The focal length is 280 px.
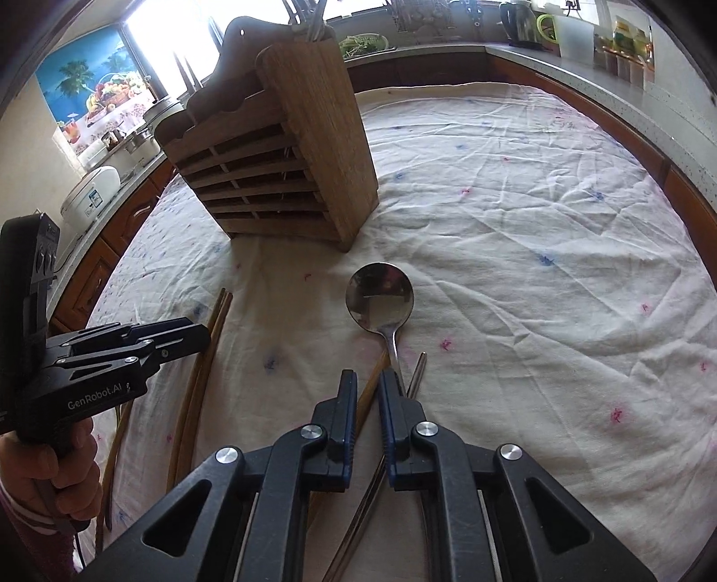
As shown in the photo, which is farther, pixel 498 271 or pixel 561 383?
pixel 498 271

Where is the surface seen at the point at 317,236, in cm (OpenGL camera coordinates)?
(-3.3, 5.0, -18.8)

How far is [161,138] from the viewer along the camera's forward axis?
0.484 feet

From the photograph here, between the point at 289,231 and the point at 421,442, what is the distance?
173 mm

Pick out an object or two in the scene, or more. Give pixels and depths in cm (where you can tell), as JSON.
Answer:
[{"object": "rice cooker", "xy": [90, 193]}, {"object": "metal spoon", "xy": [380, 298], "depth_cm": 14.1}, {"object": "counter", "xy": [583, 72]}, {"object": "metal chopstick", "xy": [419, 372], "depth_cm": 12.5}, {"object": "wooden chopstick", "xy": [370, 394], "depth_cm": 12.5}, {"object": "white floral tablecloth", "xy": [538, 269], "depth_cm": 13.4}]

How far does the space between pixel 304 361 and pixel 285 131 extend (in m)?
0.12

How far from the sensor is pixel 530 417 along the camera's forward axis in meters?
0.10

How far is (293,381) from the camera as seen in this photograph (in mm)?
140

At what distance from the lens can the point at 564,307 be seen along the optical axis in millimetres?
117

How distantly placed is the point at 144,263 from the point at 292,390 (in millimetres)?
340

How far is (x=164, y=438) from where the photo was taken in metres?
0.14

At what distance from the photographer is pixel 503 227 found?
0.16 metres

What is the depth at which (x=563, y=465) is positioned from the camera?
80 millimetres

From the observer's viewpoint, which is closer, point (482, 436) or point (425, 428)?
point (425, 428)

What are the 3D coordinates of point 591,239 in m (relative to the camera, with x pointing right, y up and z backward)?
(0.149, 0.044, -0.132)

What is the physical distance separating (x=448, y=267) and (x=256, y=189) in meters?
0.14

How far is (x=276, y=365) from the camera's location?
14.9 cm

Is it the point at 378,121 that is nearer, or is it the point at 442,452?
the point at 442,452
